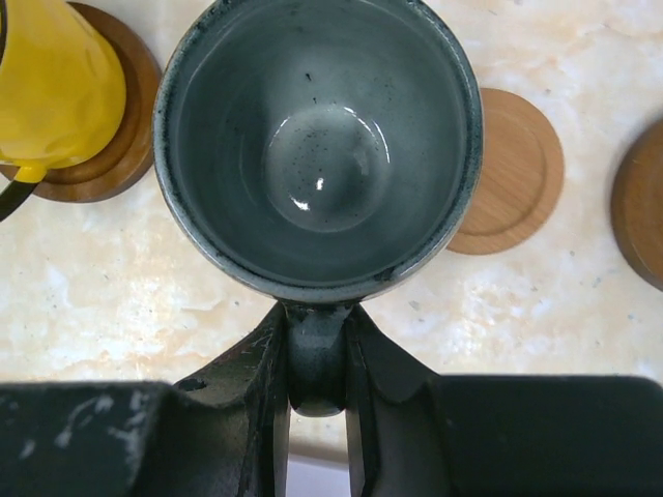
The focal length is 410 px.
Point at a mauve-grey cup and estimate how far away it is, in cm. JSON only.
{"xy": [318, 126], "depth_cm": 12.2}
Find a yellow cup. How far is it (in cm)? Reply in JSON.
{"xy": [63, 90], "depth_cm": 17.3}
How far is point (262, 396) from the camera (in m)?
0.080
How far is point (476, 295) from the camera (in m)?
0.230
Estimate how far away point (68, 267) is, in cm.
24.0
